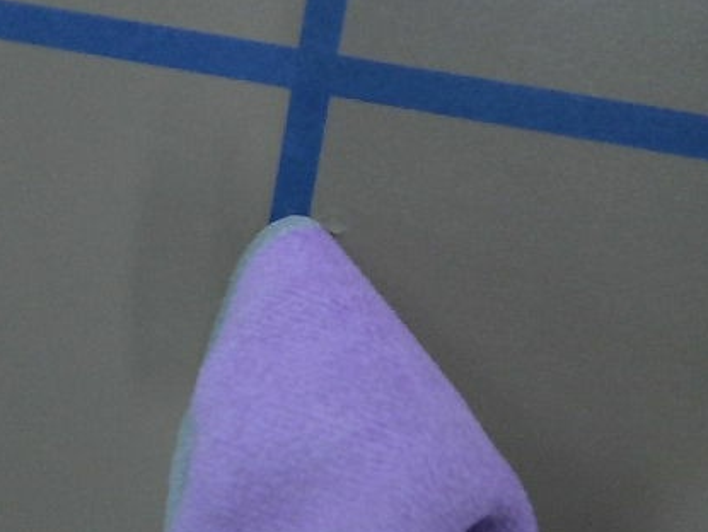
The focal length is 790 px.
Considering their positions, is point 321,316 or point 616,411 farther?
point 616,411

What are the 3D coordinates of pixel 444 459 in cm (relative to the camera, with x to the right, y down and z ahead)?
(1.7, 3.6, 14.8)

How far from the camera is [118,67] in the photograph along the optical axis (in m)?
0.200

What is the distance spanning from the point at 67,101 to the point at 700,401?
17.2 centimetres

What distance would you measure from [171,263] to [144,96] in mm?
42

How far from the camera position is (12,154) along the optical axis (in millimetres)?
207

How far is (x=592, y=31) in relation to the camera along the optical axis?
0.181 metres

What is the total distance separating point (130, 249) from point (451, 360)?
0.086 metres

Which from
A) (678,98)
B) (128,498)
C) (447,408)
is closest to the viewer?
(447,408)

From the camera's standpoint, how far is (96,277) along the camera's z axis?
206mm

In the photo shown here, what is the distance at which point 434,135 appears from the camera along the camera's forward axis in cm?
18.9

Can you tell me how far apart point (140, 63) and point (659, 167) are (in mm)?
128

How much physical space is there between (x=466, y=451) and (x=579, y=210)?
67 millimetres

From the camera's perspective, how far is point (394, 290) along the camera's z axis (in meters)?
0.194

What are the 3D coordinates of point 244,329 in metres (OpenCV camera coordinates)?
(-0.024, 0.014, 0.171)

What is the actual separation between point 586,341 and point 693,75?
6.6 centimetres

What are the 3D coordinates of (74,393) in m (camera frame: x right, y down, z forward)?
(-0.074, 0.033, 0.210)

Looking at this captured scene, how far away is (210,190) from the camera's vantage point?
0.652ft

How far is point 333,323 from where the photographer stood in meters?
0.166

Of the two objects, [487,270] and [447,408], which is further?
[487,270]

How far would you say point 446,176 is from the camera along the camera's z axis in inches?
7.45

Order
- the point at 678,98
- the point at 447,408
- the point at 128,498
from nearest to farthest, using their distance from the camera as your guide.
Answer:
1. the point at 447,408
2. the point at 678,98
3. the point at 128,498
